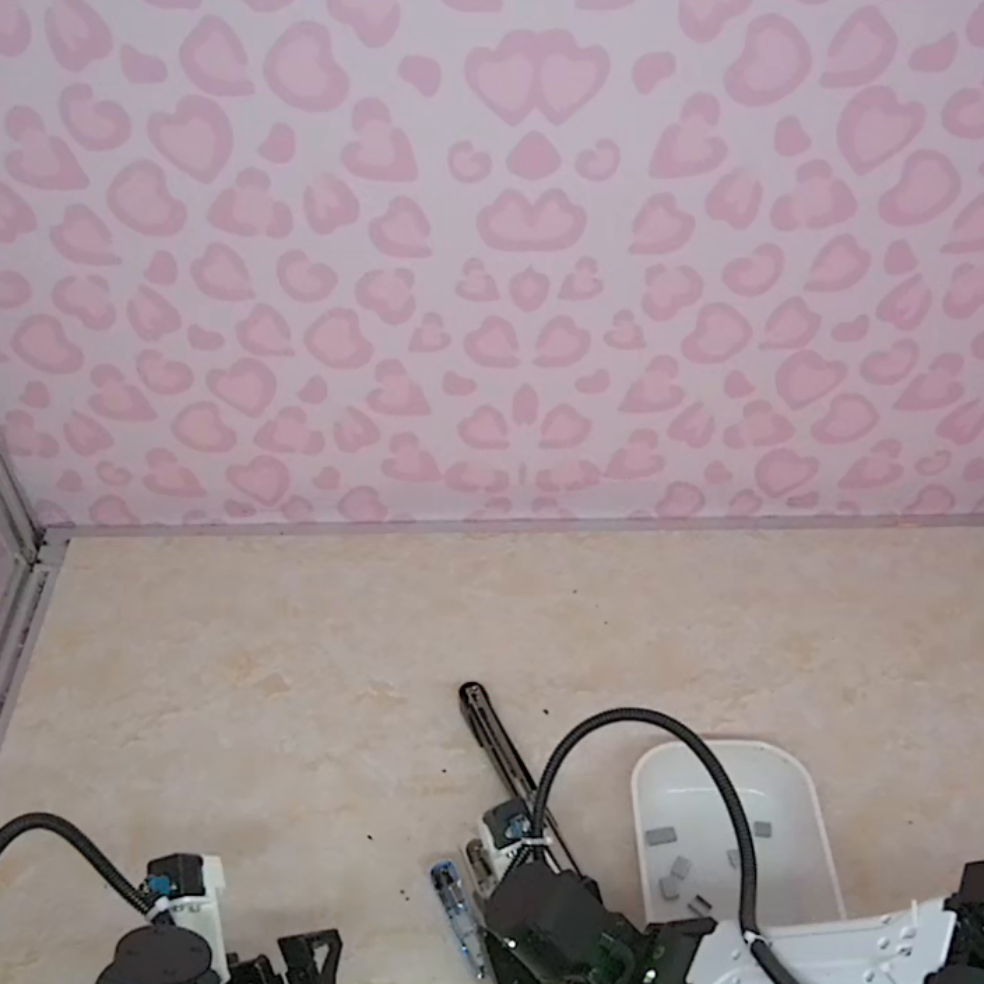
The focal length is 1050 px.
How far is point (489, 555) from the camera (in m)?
1.209
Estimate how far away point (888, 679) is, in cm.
109.1
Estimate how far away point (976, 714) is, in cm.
106.5
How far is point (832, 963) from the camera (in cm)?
55.0
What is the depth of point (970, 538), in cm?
123.4
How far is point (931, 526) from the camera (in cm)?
123.8
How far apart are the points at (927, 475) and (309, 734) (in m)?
0.768
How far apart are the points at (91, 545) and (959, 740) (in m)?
0.981
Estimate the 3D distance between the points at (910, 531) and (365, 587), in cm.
64.4
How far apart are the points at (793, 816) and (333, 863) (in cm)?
42.9
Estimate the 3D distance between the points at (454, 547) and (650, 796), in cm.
40.6
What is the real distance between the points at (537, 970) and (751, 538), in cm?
68.6
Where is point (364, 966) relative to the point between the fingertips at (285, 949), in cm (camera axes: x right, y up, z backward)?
5.2, -4.3, -8.9
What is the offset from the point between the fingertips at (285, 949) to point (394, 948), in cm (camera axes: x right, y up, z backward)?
7.8, -3.0, -9.8
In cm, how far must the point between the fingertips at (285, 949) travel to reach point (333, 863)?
15.6
